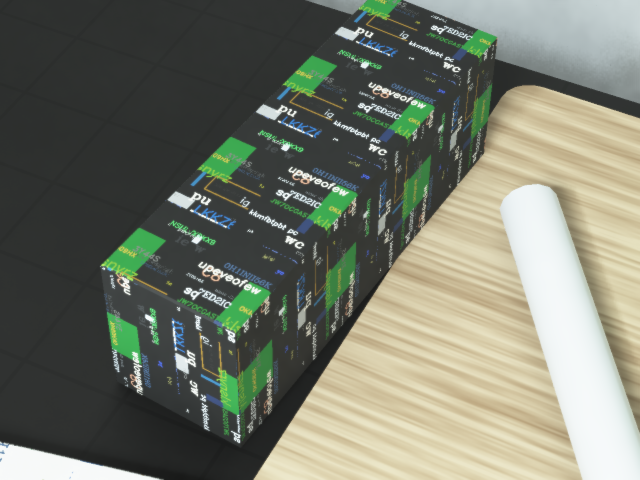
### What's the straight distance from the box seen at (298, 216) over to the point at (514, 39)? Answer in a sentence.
They're about 587 mm apart.

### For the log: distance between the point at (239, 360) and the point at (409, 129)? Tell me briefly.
Somewhere around 121 mm.

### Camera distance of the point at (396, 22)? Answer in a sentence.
That's 643 mm.

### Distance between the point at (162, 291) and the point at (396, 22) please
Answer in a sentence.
It's about 175 mm.

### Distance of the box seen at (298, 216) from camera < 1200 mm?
yes

